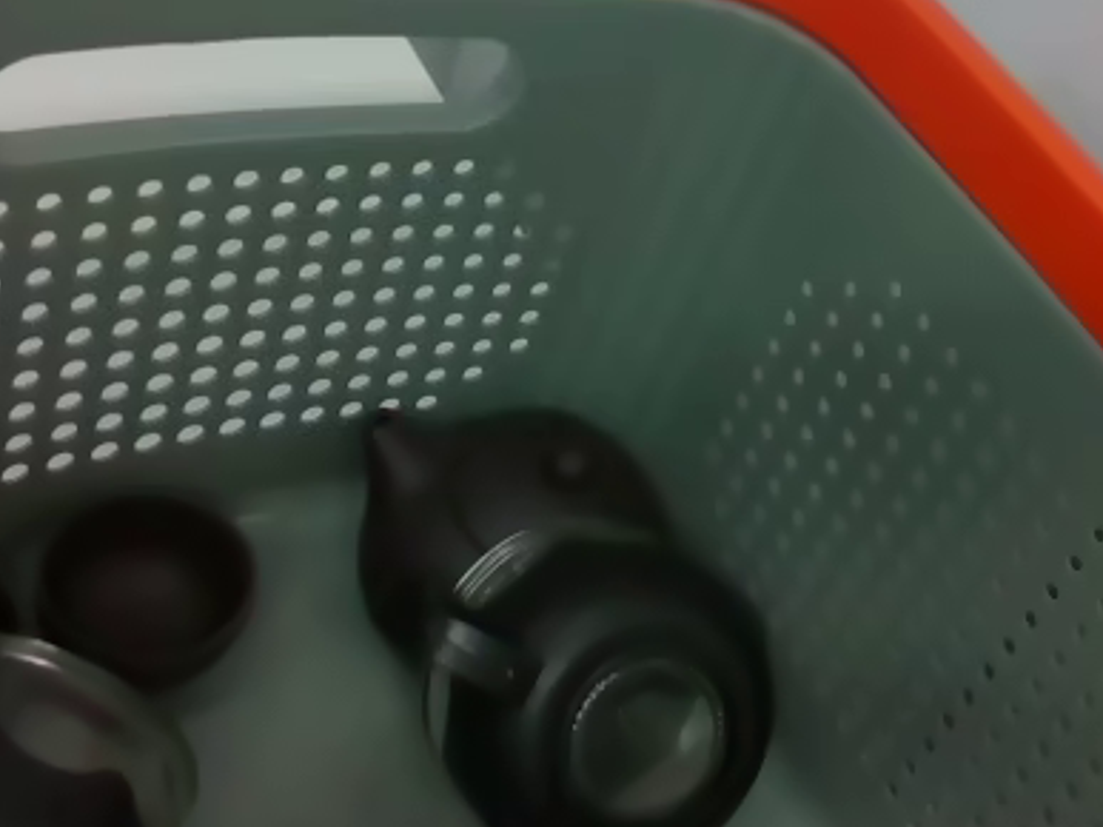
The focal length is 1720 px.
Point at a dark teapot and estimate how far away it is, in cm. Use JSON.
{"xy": [560, 680], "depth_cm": 37.5}
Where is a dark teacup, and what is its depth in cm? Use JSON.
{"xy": [141, 586], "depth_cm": 39.9}
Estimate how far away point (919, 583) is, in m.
0.393
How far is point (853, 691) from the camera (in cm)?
41.8
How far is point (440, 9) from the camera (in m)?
0.359
